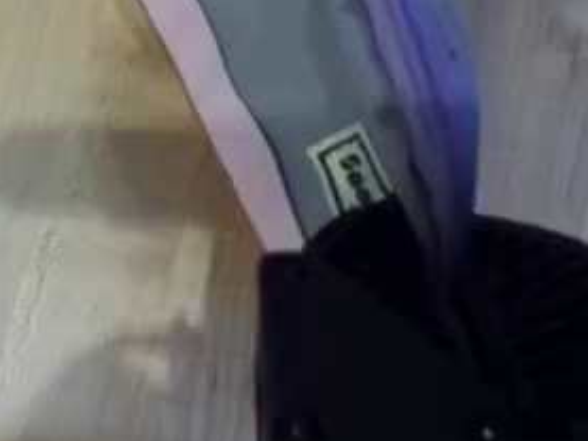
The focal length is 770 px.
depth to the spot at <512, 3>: 11 inches
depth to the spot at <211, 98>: 10 inches
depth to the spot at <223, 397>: 10 inches
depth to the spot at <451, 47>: 7 inches
